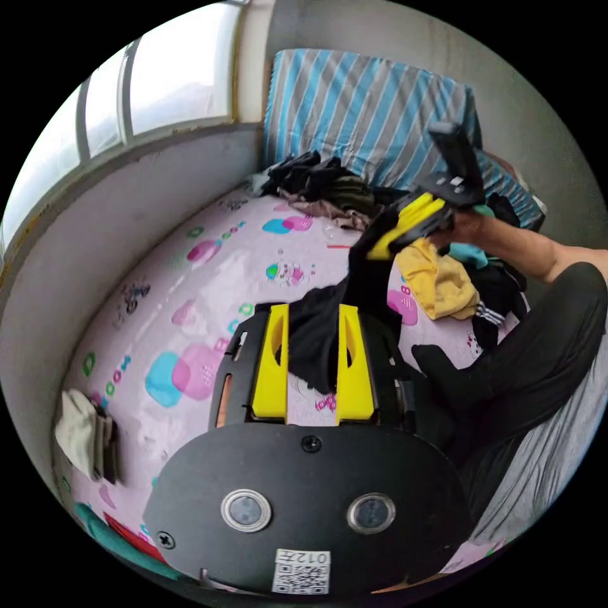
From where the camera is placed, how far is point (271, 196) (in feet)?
3.000

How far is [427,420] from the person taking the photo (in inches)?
11.02

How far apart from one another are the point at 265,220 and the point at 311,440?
850 millimetres

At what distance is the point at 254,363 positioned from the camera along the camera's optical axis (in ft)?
0.261

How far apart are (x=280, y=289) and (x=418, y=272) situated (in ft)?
1.616

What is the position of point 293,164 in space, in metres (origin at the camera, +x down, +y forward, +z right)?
(-0.682, 0.688, -0.067)

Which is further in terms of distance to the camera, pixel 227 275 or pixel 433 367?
pixel 227 275

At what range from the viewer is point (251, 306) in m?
0.483

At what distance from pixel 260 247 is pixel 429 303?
2.054 feet

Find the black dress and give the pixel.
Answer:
(329,329)

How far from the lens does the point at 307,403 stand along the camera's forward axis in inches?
13.76

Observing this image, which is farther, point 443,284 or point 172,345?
point 443,284

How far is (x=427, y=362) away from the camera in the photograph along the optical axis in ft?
1.363

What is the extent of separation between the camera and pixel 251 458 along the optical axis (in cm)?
4.2

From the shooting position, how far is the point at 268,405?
0.064m

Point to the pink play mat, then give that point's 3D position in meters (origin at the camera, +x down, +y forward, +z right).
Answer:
(190,297), at (-0.035, 0.480, -0.360)

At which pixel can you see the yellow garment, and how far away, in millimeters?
[441,285], 495 millimeters

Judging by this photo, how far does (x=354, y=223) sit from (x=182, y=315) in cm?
75.0

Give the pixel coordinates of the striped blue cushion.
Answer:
(368,114)

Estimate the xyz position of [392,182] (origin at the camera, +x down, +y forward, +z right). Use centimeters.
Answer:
(-76.8, 85.3, 51.5)

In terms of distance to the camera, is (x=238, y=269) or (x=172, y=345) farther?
(x=238, y=269)
